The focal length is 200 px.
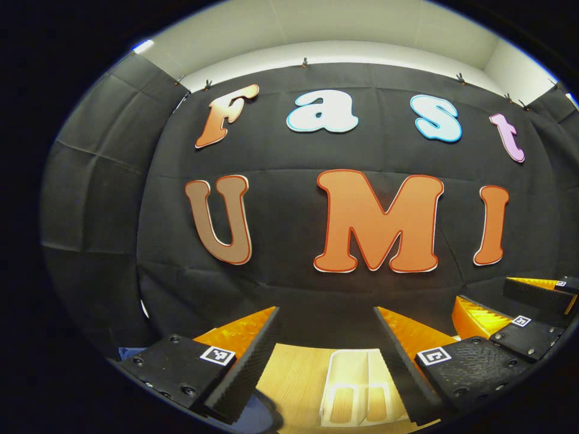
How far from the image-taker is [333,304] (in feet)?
1.698

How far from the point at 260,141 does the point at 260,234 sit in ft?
1.061

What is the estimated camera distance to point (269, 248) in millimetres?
553

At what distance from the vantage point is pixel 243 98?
0.618 meters

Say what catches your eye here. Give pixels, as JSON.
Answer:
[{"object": "pale wooden table", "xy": [296, 374]}]

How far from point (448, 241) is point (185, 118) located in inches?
45.71

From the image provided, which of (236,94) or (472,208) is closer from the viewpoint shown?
(472,208)

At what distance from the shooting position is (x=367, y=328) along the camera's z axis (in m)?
0.497

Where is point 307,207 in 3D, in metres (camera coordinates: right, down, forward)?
(0.049, -0.029, 0.516)

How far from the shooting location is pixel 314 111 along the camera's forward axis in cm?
52.1

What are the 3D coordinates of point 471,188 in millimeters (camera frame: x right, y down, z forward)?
(535, -104, 376)

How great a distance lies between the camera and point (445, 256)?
0.410 metres

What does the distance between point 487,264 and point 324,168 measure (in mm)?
625

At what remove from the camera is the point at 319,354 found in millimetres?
525

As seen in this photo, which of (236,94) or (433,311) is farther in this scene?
(236,94)

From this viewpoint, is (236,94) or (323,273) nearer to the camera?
(323,273)

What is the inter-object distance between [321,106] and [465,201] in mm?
560

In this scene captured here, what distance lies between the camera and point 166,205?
2.126ft
